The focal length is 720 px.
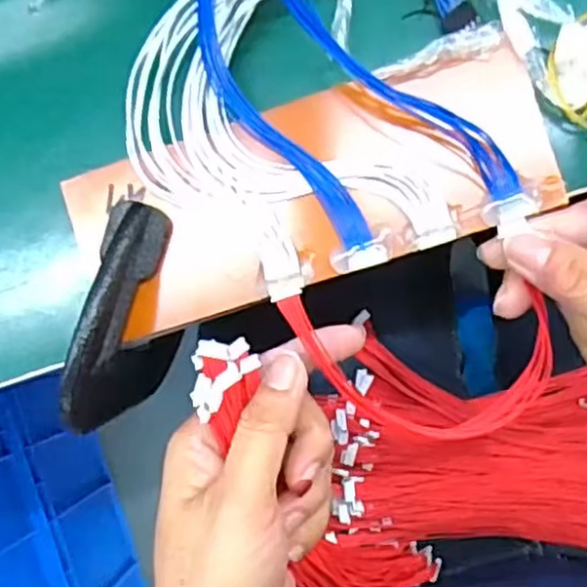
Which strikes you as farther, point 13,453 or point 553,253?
point 13,453

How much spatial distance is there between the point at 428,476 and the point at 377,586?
0.069 metres

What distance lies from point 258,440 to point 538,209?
0.141m

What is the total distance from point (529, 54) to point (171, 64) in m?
0.143

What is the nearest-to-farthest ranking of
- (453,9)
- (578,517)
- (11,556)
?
(453,9) < (578,517) < (11,556)

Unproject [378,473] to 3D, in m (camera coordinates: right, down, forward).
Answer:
(0.046, 0.098, 0.387)

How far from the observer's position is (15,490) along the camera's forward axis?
0.834 m

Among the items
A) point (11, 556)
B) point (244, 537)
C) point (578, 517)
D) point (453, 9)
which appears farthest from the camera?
point (11, 556)

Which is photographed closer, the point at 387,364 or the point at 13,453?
the point at 387,364

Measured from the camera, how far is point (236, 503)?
0.263 metres

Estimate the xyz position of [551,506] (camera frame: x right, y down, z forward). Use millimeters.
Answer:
(149, 123, 408)

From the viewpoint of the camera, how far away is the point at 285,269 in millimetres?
291

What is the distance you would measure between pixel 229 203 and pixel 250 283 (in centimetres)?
3.4

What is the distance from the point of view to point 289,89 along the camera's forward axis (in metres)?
0.303

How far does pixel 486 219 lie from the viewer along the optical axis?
282mm

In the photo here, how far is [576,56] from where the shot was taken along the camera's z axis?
0.276 m

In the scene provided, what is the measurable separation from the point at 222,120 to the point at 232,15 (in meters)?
0.041

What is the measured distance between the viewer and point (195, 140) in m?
0.298

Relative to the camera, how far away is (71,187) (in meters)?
0.307

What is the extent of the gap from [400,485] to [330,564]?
7.8cm

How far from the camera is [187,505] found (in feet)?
0.893

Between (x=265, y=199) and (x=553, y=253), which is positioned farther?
(x=265, y=199)

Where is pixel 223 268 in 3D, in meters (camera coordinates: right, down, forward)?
(-0.029, -0.010, 0.299)
